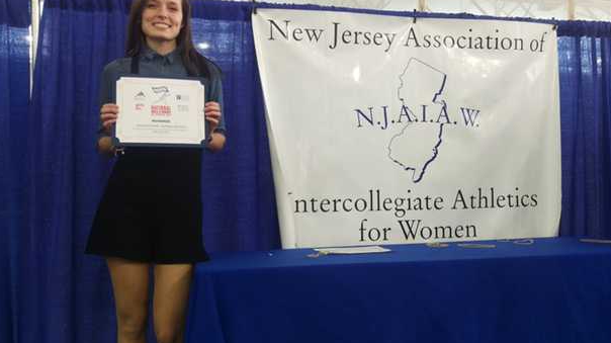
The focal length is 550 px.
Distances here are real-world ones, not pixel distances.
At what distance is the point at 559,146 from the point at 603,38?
0.63 metres

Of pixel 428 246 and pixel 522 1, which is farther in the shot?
pixel 522 1

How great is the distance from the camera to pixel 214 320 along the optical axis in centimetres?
163

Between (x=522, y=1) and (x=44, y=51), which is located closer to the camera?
(x=44, y=51)

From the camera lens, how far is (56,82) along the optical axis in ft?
7.42

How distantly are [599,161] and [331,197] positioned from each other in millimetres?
1434

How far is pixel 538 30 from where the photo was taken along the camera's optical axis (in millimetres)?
2699

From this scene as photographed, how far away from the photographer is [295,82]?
2.44 metres

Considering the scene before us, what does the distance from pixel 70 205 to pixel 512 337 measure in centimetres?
175

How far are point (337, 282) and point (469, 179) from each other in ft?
3.82

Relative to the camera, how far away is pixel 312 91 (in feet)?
8.07

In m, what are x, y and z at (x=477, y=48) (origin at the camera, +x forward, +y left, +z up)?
(2.64, -0.84, 0.60)

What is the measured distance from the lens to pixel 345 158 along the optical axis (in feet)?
8.16

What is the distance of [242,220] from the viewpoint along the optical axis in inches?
95.3

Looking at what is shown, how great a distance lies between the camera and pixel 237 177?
2.42m

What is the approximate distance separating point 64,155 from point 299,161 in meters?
0.96

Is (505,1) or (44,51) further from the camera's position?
(505,1)

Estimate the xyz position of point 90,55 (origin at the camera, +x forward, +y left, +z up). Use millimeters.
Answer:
(2321, 894, 485)

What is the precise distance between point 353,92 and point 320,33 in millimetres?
305

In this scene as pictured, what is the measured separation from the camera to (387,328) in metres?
1.75

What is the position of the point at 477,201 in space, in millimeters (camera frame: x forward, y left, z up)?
(2618, -830, -146)
